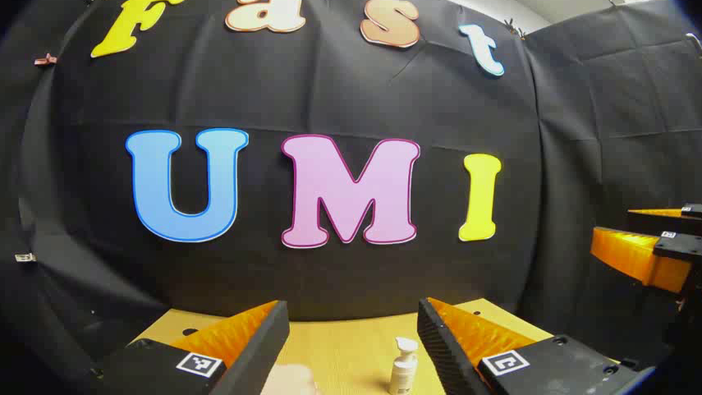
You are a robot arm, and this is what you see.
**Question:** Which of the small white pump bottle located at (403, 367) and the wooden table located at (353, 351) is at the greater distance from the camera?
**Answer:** the wooden table

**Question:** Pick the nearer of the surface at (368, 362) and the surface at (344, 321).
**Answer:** the surface at (368, 362)

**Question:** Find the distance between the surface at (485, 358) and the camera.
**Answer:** 0.066 meters

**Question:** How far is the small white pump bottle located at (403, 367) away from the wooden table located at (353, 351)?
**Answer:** 0.277 meters

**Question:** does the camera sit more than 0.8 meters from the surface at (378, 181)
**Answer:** no

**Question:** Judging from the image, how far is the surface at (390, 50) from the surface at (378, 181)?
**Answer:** 0.440 meters

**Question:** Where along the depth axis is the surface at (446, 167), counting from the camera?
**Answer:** 0.717 meters

